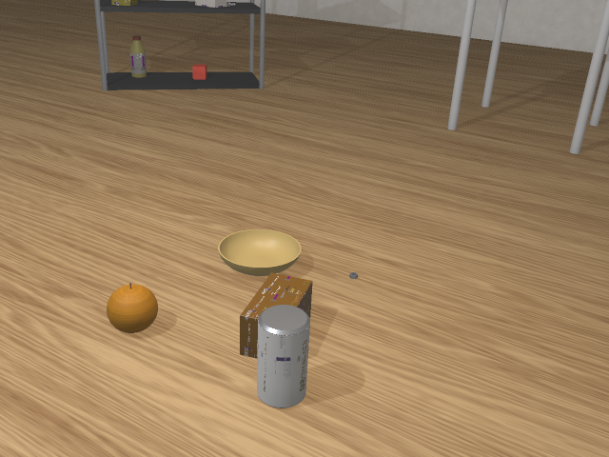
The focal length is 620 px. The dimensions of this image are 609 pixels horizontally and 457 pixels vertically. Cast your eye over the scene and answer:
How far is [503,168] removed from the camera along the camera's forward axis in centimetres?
170.4

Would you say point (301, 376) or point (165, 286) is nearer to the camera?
point (301, 376)

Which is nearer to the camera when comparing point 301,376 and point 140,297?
point 301,376

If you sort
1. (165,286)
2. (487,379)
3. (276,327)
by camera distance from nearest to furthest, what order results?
(276,327) → (487,379) → (165,286)

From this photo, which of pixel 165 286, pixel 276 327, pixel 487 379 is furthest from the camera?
pixel 165 286

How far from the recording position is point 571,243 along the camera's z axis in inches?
51.20

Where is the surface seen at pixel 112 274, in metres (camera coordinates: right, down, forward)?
(-0.339, 0.082, 1.096)

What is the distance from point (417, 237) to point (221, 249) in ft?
1.37

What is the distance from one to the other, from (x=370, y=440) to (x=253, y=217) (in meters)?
0.67

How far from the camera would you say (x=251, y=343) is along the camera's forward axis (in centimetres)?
89.1

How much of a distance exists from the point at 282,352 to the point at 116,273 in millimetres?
458

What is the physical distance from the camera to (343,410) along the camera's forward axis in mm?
812

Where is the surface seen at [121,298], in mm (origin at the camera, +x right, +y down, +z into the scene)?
(-269, 103, 910)

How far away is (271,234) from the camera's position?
3.934ft

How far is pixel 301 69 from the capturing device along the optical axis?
2793 millimetres

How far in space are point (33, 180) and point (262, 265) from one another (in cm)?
67.9

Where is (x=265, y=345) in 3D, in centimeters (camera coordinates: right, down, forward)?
(-4.8, 14.5, 77.1)

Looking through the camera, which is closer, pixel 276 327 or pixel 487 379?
pixel 276 327

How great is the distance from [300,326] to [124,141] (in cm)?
118.1

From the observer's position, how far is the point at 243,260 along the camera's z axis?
1.16 m

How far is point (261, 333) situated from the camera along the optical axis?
2.535 feet

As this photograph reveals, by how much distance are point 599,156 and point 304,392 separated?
1409 millimetres

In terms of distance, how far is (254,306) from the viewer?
89.9 cm
